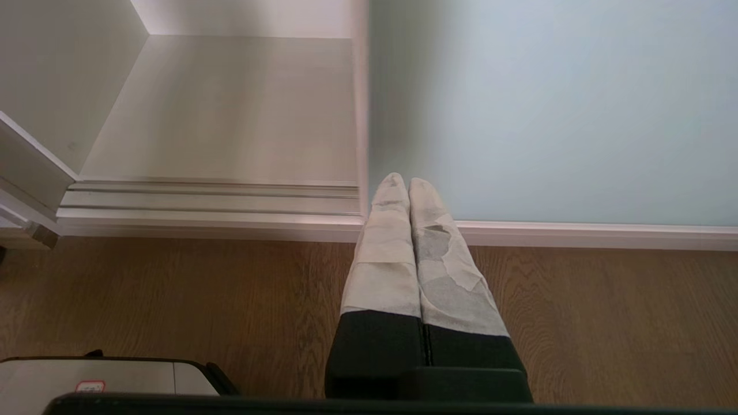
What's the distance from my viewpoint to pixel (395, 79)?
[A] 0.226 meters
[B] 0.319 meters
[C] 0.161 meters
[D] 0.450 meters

D

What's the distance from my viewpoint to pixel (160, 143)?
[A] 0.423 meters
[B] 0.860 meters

B

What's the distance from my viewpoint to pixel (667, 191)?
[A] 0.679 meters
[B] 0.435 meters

A

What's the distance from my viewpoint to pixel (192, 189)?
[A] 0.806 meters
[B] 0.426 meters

A

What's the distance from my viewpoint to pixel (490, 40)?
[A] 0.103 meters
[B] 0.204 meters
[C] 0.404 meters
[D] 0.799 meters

C

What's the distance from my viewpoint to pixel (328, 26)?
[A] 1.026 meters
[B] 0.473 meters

A

